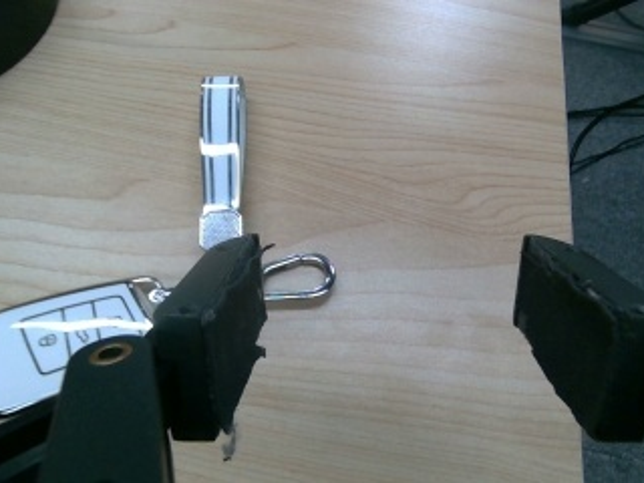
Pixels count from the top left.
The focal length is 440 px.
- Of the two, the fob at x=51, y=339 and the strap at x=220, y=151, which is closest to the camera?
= fob
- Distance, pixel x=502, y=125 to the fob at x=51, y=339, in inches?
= 9
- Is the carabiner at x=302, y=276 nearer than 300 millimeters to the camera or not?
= Yes.
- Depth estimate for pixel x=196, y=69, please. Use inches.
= 9
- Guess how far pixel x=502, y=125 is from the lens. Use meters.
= 0.22
